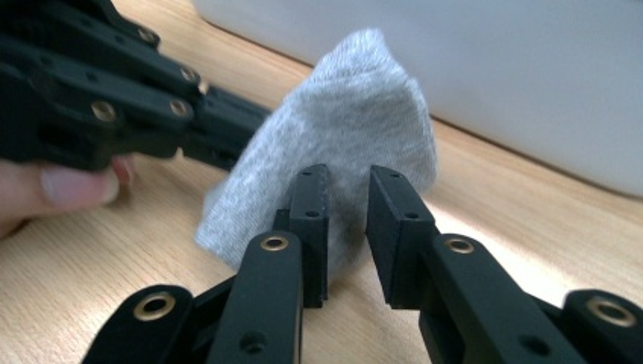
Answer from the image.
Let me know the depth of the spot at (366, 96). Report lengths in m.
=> approx. 0.091 m
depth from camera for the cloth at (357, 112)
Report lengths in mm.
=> approx. 94 mm
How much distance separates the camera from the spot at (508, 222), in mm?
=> approx. 134 mm
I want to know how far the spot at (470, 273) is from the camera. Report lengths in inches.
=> approx. 2.4 in
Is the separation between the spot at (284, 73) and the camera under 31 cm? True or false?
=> true
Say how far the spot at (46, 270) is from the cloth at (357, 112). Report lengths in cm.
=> approx. 13.8 cm
